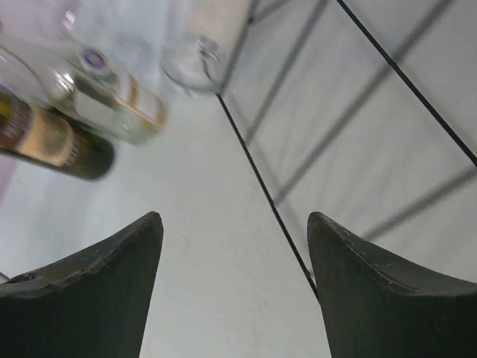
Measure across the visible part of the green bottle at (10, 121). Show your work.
Real size ≈ 6.7 cm
Edges: (1, 152), (17, 98)
Size in pixels = √((17 - 1)² + (152 - 98)²) = 56 px
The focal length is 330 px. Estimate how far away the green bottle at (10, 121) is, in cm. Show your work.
Distance from the camera = focal length · real size / size in pixels = 330 · 6.7 / 56 = 39.5 cm
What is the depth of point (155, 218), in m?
0.139
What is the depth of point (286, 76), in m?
0.426
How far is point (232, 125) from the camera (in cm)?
44.1
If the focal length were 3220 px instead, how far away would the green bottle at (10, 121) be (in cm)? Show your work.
Distance from the camera = focal length · real size / size in pixels = 3220 · 6.7 / 56 = 385.2 cm
